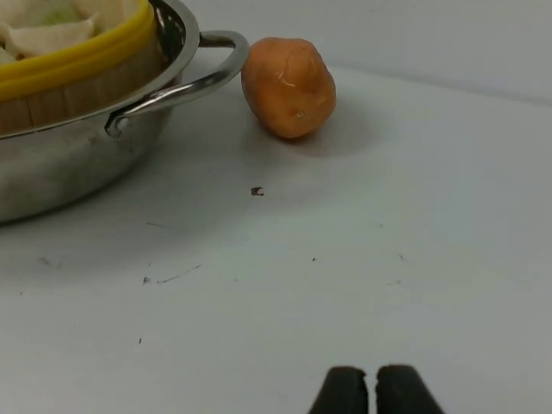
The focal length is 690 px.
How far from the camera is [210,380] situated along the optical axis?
315mm

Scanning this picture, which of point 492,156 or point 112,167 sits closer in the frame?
point 112,167

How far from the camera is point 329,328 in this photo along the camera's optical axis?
1.117 feet

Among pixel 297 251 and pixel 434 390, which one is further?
pixel 297 251

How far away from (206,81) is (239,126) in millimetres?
121

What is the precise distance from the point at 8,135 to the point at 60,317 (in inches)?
3.51

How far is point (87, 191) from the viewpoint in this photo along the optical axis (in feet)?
1.35

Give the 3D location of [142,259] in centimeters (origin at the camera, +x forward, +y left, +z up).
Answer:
(38.4, 7.1, -2.9)

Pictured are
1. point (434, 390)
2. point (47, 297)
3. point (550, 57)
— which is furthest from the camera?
point (550, 57)

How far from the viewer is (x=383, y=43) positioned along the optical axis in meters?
0.59

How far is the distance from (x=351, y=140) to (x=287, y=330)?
0.19 metres

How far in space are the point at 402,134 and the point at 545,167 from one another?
0.10 metres

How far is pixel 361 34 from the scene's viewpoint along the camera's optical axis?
59.4 centimetres

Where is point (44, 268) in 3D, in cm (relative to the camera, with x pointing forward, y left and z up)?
(37.8, 11.9, -3.3)

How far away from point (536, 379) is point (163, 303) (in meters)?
0.18

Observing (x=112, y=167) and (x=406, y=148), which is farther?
(x=406, y=148)

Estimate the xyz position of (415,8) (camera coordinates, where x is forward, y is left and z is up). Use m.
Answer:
(0.564, -0.113, 0.161)

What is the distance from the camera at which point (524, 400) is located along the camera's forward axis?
303mm

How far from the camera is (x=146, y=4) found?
44.2cm

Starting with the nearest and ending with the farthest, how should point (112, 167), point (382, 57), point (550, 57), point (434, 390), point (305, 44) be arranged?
point (434, 390) → point (112, 167) → point (305, 44) → point (550, 57) → point (382, 57)

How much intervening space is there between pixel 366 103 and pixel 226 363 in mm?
283

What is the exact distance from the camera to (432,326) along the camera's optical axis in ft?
1.12

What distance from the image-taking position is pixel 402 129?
509 millimetres
